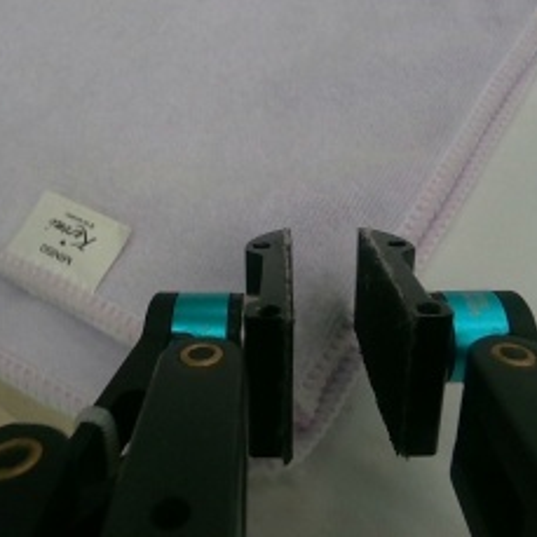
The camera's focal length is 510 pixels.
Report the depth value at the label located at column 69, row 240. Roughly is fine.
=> I'd say 14 cm.
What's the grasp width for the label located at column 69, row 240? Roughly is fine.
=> I'd put it at 2 cm.
